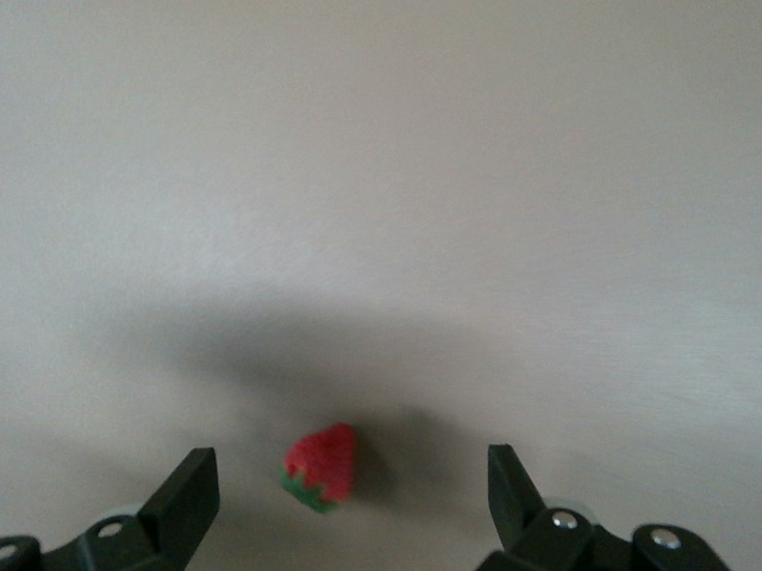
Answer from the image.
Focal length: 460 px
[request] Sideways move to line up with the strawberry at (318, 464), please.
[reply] It comes to 1.6 cm to the left.
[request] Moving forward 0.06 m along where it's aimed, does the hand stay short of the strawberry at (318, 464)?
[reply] No.
